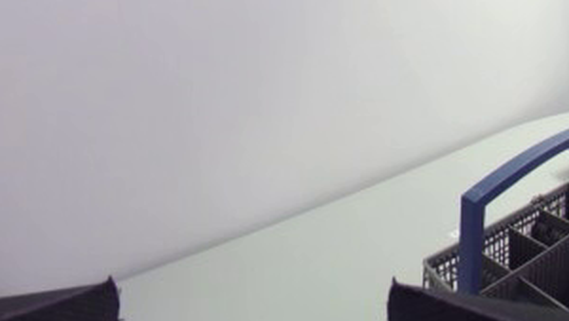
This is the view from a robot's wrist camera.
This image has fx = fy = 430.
How far away does the surface at (207, 78) sit from the point where this was shot?
Options: 0.728 m | 1.533 m
0.728 m
I'd like to know how much farther the surface at (327, 73) is than the surface at (114, 16) from where the camera is.
Options: 0.050 m | 0.081 m | 0.130 m
0.130 m
Estimate, in the real 3D scene, the distance from the surface at (207, 78) to the surface at (327, 73).
Options: 0.046 m | 0.101 m | 0.221 m
0.221 m
Where along the depth axis is the surface at (425, 59), counting from the camera?
Options: 0.841 m | 0.446 m | 1.588 m | 0.236 m
0.841 m
How far would I have to move to get from the surface at (76, 130) to the surface at (425, 59) in a straight line?
Options: 0.207 m | 0.687 m | 0.377 m
0.687 m
Does the surface at (76, 130) appear closer to the camera than the surface at (382, 128) in this picture?
Options: Yes | No
Yes
